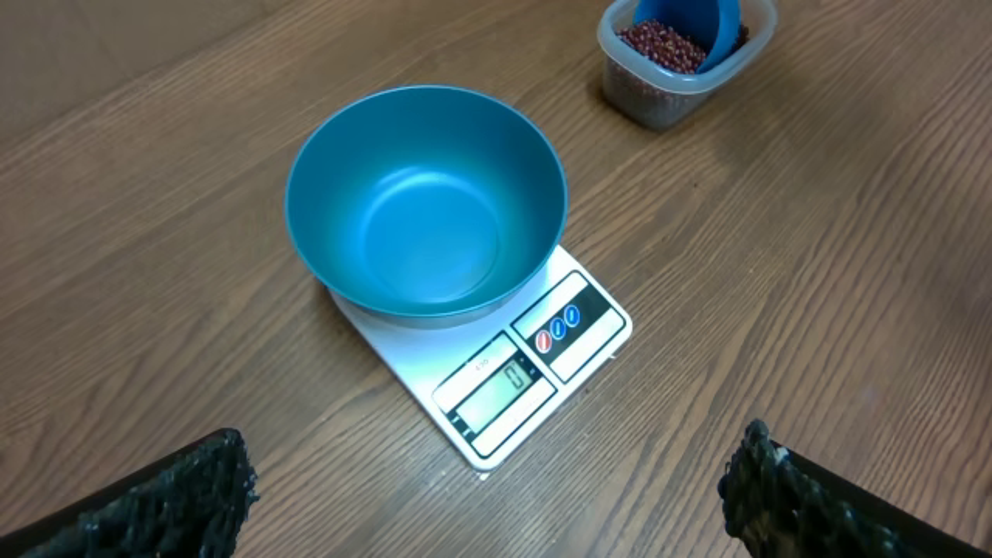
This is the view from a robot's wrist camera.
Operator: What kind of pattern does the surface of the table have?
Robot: It has a brown wood-grain pattern of fine lines.
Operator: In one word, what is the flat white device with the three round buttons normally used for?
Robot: Weighing
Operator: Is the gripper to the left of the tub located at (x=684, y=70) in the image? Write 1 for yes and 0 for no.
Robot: 1
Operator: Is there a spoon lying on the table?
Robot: No, there isn't.
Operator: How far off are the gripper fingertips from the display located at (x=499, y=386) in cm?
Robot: The display located at (x=499, y=386) lies roughly 24.3 cm from the fingertips.
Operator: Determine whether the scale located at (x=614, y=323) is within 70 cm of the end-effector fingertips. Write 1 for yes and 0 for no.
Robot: 1
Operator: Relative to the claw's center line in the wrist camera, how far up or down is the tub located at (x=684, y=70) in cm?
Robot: In the gripper's own frame, the tub located at (x=684, y=70)'s up/down displacement from the approach line is 4.4 cm up.
